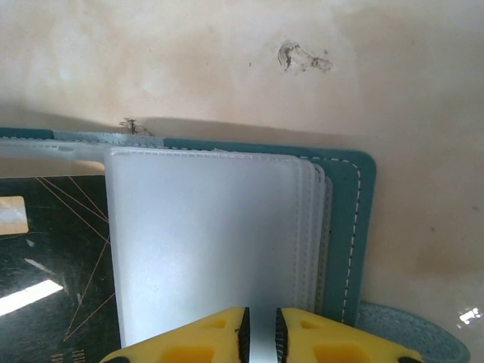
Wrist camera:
Would the black card at (48, 254) sit on the left once the photo is rotated through 180 degrees?
Answer:
No.
As the wrist camera sees it, which direction, left or right, takes the gripper away from contact with the black card at (48, 254)?
Answer:
Right.
